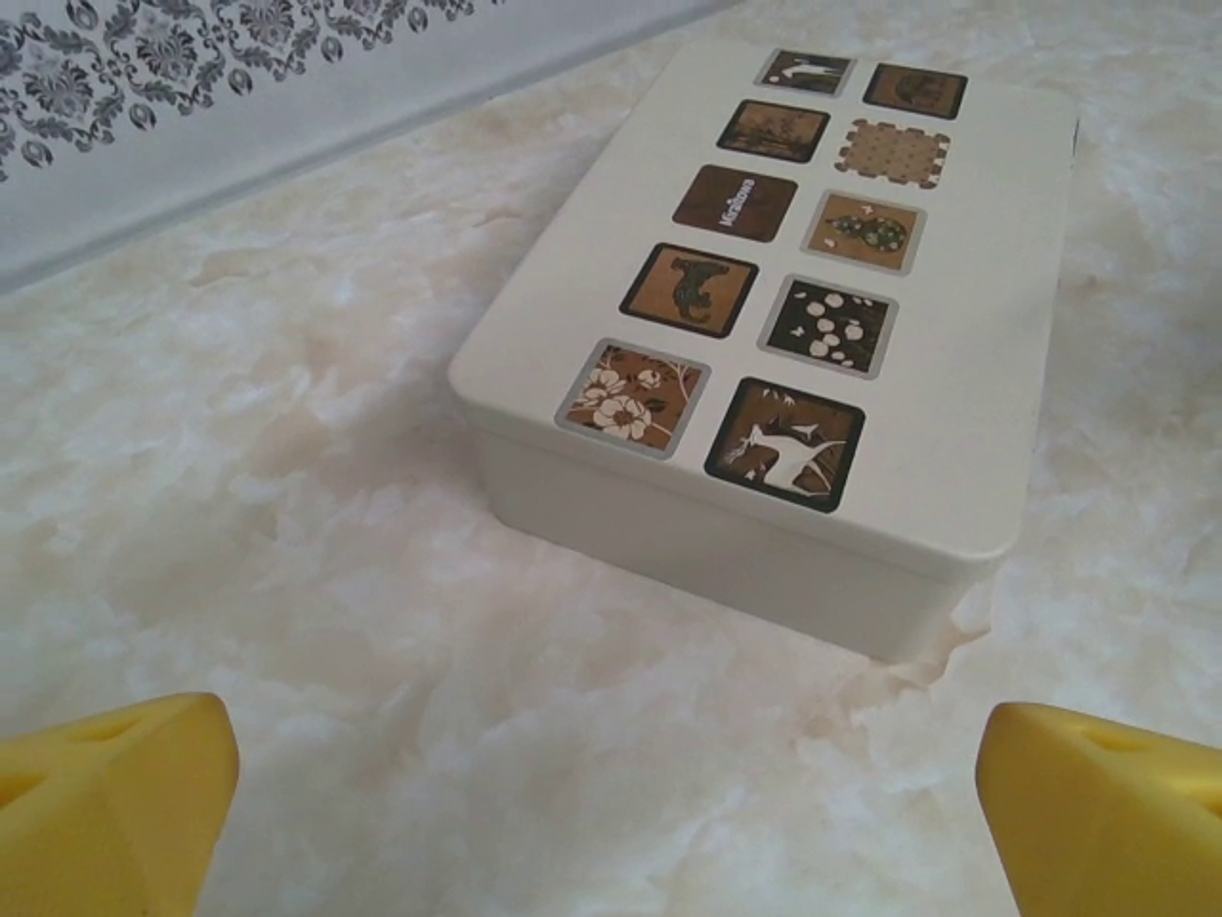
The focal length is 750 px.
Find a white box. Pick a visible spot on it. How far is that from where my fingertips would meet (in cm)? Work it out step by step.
Where the fingertips would meet: at (604, 739), depth ≈ 9.4 cm
White box: at (965, 365), depth ≈ 23.3 cm
Ahead = object depth - fingertip depth = 23.3 - 9.4 = 13.9 cm
Right of the fingertips ≈ 11.4 cm
Down from the fingertips ≈ -6.5 cm
Total distance = √(ahead² + right² + down²) = √(13.9² + 11.4² + (-6.5)²) = 19.1 cm
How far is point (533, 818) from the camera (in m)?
0.24
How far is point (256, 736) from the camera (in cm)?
26.6
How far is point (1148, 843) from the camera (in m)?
0.07
